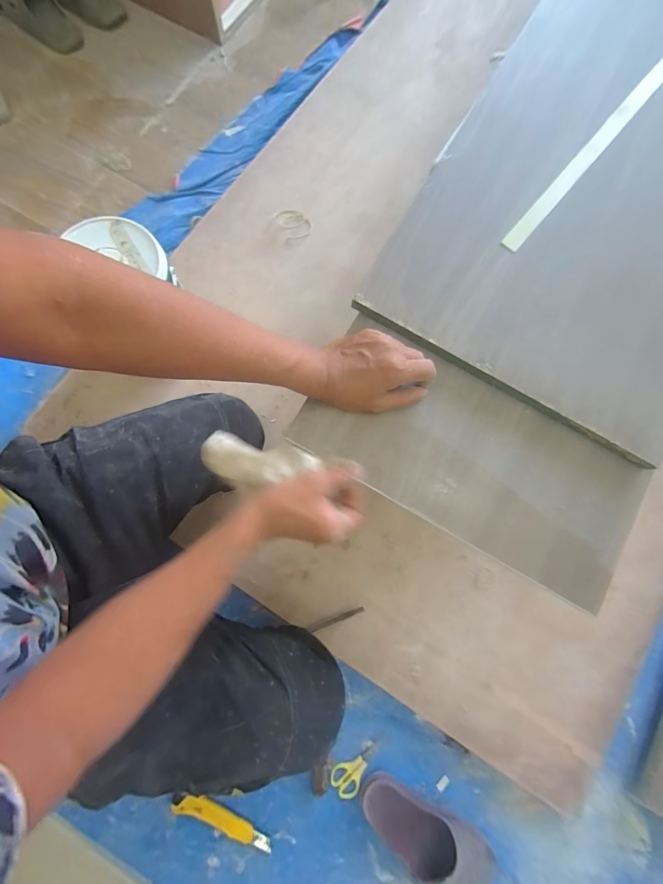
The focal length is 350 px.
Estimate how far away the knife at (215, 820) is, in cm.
59.0
